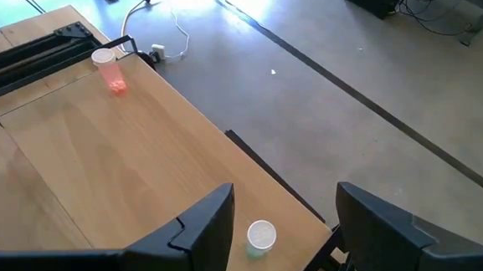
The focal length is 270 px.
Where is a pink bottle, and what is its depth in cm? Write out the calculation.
Location: (103, 55)
Opposite edges: (99, 49), (121, 92)
Size in pixels = sqrt((121 - 99)**2 + (92 - 49)**2) = 48 px
True size ~ 6.3 cm
Depth = focal length * true size / size in pixels = 270 * 6.3 / 48 = 35.4 cm
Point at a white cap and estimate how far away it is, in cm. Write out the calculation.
Location: (261, 233)
Opposite edges: (247, 234), (275, 234)
Size in pixels = 275 - 247 = 28 px
True size ~ 2.6 cm
Depth = focal length * true size / size in pixels = 270 * 2.6 / 28 = 25.1 cm
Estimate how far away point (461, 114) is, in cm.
192.5
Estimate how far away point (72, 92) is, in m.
0.37
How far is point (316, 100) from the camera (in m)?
1.78
